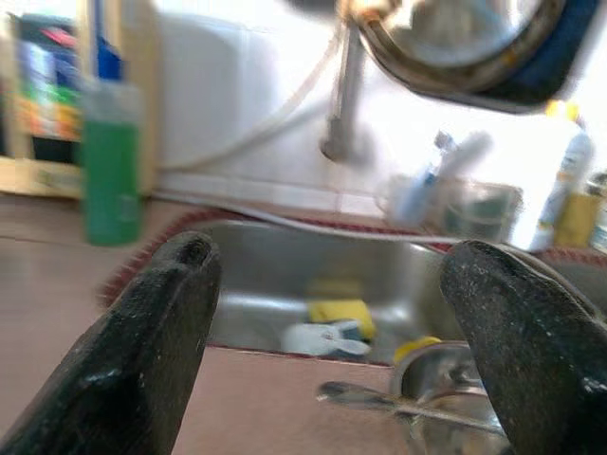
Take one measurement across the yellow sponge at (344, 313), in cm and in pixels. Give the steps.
Actual size ≈ 10.2 cm
Edge pixels: (311, 302), (372, 322)
Size in pixels = √((372 − 311)² + (322 − 302)²) = 64 px
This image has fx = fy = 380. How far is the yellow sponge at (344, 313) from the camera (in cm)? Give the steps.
Depth = focal length × actual size / size in pixels = 380 × 10.2 / 64 = 60.6 cm
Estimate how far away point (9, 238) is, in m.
0.41
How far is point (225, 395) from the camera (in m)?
0.24
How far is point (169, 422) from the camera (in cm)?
7.2
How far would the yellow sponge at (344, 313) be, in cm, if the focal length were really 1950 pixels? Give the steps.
Depth = focal length × actual size / size in pixels = 1950 × 10.2 / 64 = 310.8 cm
